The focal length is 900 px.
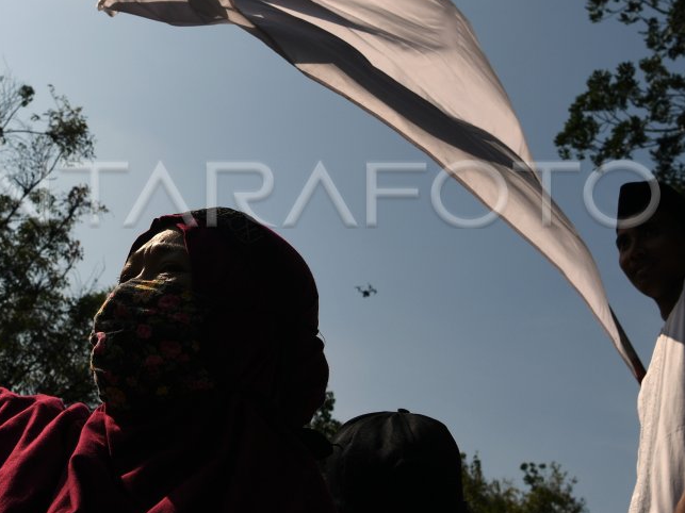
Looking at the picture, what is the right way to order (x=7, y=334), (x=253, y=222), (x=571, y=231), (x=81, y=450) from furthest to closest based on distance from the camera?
(x=7, y=334), (x=571, y=231), (x=253, y=222), (x=81, y=450)

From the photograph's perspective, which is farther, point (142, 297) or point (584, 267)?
point (584, 267)

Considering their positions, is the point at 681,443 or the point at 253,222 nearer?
the point at 253,222

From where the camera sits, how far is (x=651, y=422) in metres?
2.65

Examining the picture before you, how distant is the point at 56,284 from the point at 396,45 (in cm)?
1313

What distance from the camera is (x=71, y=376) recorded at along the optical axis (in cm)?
1507

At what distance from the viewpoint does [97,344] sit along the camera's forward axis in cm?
181

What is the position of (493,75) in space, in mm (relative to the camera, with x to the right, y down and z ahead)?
(566, -684, 3408)

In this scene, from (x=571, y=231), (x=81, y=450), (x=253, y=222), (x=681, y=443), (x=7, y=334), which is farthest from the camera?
(x=7, y=334)

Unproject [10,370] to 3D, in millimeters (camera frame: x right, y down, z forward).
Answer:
(-5514, 1900, 14813)

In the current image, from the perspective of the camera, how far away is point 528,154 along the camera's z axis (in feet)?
10.1

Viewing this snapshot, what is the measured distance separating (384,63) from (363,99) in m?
0.17

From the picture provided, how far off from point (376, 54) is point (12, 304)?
512 inches

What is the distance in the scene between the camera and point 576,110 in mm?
9224

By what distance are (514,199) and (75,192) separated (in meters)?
13.9

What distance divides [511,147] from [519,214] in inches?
10.2

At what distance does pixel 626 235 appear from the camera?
9.68ft

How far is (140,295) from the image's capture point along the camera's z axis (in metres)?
1.85

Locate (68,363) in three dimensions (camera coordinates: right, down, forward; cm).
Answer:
(-460, 179, 1505)

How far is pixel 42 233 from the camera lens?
1538 centimetres

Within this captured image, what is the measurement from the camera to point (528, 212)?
9.76 feet

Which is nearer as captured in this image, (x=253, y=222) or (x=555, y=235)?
(x=253, y=222)

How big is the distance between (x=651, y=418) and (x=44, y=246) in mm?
14148
